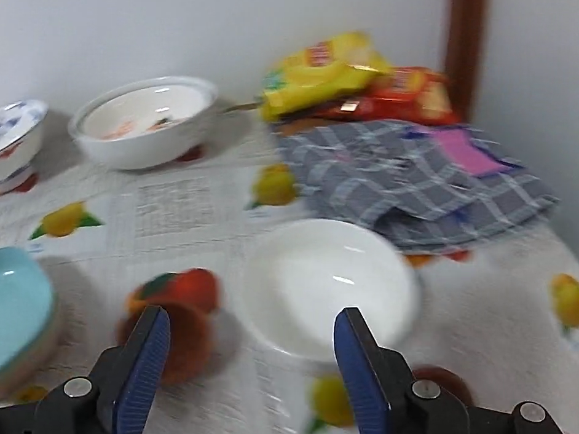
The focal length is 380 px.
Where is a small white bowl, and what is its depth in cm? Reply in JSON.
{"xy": [330, 289], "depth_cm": 28.2}
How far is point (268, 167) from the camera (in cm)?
43.7
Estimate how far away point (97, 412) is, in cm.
6.9
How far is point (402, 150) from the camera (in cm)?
39.3
